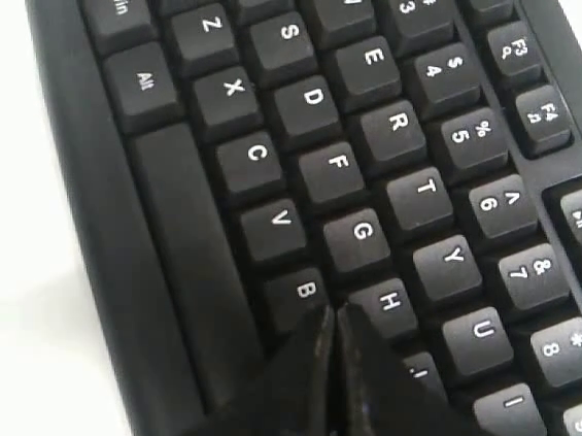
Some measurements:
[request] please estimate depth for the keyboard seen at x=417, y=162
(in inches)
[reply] Roughly 5.2 in from the viewpoint.
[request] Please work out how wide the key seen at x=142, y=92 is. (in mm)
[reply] About 16 mm, judging by the image.
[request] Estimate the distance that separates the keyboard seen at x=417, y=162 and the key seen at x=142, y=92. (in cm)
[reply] Best guess: 7.5 cm.
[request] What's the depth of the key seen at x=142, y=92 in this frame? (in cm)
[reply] 13.4 cm or so.
